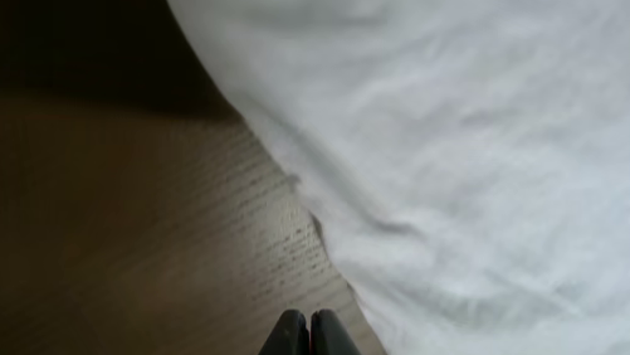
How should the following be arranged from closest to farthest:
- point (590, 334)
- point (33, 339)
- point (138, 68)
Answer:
point (138, 68) → point (33, 339) → point (590, 334)

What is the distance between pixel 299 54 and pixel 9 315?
144 mm

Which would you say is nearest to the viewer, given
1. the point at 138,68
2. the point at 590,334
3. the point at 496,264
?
the point at 138,68

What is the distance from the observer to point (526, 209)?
0.182 meters

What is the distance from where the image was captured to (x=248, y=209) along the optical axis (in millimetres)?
154

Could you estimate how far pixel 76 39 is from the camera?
4.81 inches

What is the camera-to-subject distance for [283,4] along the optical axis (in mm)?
131

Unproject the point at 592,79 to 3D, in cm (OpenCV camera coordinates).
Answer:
(11.1, -3.9, 16.4)

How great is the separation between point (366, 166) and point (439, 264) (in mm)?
62

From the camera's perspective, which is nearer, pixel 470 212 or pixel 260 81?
pixel 260 81

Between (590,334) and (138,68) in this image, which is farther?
(590,334)

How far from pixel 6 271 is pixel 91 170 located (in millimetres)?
50

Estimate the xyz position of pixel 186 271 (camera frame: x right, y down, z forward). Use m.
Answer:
(-0.050, 0.037, 0.158)

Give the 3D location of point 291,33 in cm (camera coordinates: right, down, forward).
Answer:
(-0.8, -4.7, 13.4)

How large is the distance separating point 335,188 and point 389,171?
0.88 inches

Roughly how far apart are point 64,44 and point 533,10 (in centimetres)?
15.8

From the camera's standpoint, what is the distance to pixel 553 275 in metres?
0.200

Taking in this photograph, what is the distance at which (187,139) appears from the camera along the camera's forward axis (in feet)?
0.459

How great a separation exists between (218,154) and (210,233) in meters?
0.032

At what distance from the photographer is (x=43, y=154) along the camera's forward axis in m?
0.132

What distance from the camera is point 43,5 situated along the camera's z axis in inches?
4.62

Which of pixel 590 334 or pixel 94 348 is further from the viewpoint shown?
pixel 590 334

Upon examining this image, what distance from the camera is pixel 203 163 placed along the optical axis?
0.144 metres
